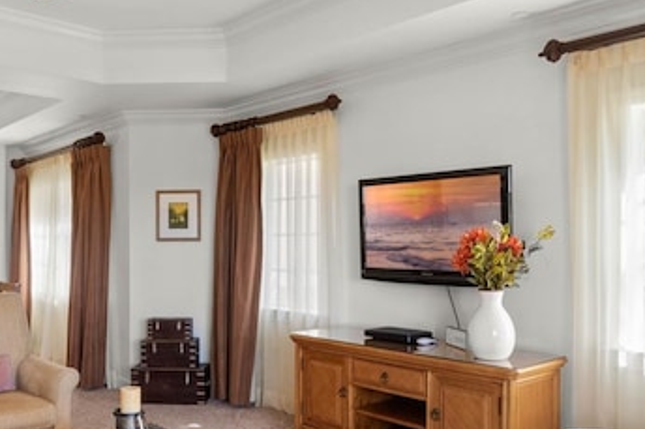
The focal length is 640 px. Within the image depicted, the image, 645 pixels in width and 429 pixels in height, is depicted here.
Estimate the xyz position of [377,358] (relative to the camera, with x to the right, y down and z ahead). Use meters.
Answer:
(0.29, 0.77, 3.47)

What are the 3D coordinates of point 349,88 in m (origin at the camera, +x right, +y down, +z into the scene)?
(0.17, -0.84, 4.37)

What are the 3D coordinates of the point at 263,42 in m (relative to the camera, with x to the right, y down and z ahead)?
(-0.39, -1.11, 4.13)

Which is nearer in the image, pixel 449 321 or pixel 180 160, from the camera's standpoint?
pixel 449 321

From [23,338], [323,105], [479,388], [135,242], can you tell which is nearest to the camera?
[479,388]

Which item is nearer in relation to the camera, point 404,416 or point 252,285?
point 404,416

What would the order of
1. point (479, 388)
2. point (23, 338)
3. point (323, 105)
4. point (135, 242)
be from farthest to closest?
point (135, 242), point (323, 105), point (23, 338), point (479, 388)

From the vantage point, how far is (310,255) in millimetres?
4626

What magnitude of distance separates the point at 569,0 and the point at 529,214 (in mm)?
1060

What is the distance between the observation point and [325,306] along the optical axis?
4.50 m

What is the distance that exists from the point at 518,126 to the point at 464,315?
1.09 metres

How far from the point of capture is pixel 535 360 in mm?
3179

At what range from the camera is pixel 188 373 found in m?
4.88

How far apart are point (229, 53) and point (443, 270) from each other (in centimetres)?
203

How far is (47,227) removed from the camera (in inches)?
250

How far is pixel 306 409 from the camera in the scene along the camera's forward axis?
3.84 m

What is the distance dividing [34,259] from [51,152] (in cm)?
118

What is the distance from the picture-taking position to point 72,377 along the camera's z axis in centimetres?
326

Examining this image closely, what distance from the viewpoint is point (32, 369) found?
11.1 feet

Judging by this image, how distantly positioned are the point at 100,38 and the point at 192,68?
66cm

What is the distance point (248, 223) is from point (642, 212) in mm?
2666

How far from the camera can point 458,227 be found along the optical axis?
145 inches

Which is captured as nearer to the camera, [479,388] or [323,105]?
[479,388]
